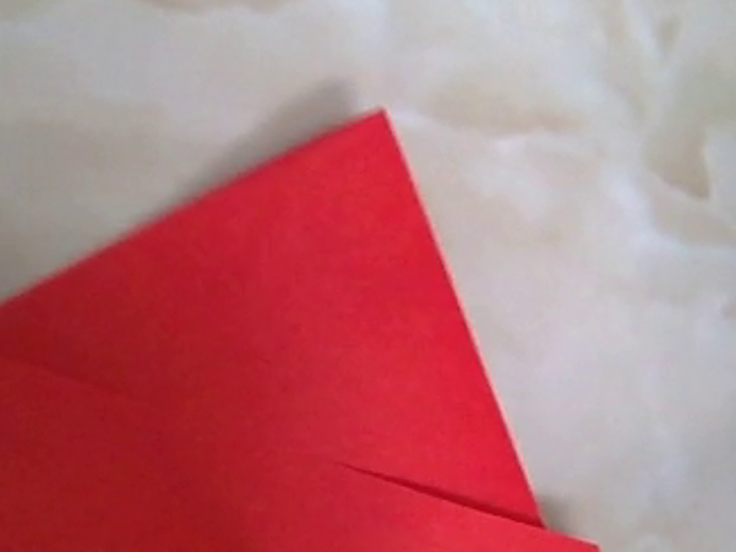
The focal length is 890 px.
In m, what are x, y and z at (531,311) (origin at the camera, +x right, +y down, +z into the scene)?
(0.020, 0.004, 0.111)

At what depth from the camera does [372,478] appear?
0.308ft

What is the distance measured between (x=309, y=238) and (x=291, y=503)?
0.027 metres

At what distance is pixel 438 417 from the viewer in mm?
100

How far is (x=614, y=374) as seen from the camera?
0.120 meters

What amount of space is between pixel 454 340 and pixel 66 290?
44 millimetres

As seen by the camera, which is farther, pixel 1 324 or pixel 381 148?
pixel 381 148

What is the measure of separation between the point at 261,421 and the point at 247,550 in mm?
13

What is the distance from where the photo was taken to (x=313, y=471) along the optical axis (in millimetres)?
90

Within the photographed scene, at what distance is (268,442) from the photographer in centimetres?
8.7

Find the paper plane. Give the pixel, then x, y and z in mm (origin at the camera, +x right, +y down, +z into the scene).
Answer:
[155,464], at (-20, 17, 80)

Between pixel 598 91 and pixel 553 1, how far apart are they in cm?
1.3

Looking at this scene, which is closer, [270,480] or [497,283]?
[270,480]

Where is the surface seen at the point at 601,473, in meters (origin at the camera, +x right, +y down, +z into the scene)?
(0.031, 0.026, 0.119)

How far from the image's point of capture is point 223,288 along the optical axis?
8.5 cm

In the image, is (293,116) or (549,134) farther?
(549,134)

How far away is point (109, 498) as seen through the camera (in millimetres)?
77

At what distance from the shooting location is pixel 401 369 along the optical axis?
0.097 metres
